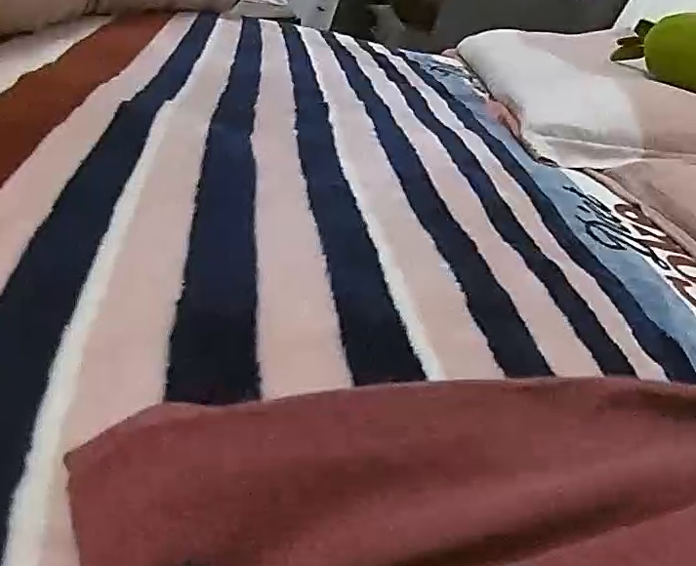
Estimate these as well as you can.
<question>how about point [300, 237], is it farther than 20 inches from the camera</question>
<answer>No</answer>
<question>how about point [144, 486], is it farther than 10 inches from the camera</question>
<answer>No</answer>
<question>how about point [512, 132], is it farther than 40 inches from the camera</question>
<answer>No</answer>
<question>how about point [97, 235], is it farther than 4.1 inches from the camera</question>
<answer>Yes</answer>
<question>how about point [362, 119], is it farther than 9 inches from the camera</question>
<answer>Yes</answer>
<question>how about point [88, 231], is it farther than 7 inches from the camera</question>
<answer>Yes</answer>
